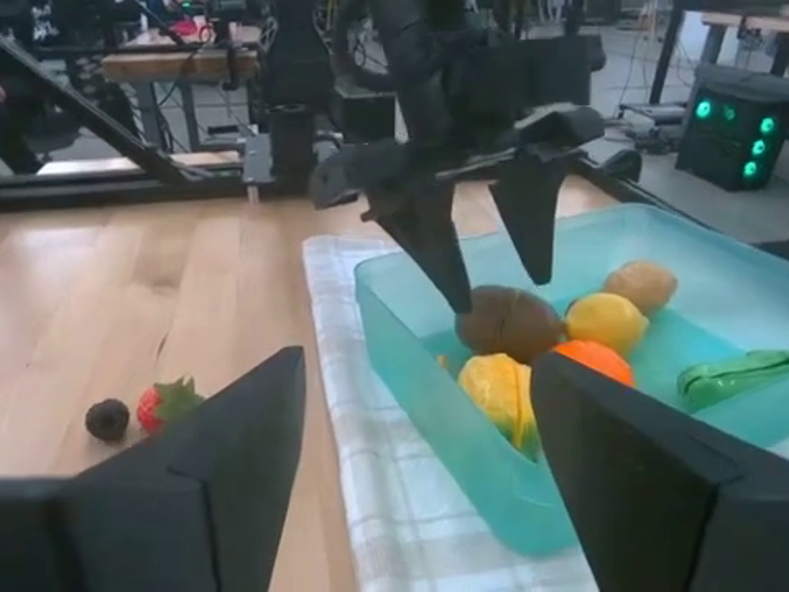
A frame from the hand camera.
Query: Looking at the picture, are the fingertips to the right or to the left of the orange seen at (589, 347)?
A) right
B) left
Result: B
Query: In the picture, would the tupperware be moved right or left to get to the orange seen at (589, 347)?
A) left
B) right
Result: A
